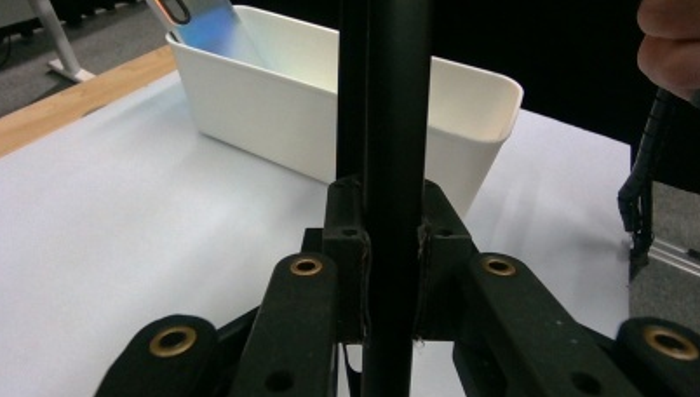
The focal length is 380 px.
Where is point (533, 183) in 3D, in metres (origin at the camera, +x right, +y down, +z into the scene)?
(0.171, -0.014, 0.354)

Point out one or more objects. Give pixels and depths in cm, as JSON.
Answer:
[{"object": "white bin", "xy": [324, 98], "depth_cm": 26.5}, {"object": "light blue phone", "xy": [194, 20], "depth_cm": 31.2}, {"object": "case", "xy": [220, 30], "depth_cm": 33.8}]

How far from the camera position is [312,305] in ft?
0.206

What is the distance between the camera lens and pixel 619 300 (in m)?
0.272

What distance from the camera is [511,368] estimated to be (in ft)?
0.175

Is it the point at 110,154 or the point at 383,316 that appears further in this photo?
the point at 110,154

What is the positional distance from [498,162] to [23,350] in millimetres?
389

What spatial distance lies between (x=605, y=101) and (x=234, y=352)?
810 millimetres

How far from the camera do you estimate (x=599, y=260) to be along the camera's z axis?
0.295 meters

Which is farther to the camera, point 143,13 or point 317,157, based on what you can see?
point 143,13

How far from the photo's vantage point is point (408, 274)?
8.2 cm

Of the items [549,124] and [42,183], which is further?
[549,124]

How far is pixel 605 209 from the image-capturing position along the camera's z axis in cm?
33.6

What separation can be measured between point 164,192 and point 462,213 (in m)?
0.240

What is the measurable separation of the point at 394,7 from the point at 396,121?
20 millimetres

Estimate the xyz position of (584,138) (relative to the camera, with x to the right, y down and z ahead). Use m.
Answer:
(0.254, -0.065, 0.411)

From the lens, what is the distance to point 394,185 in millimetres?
78

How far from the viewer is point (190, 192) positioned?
312mm
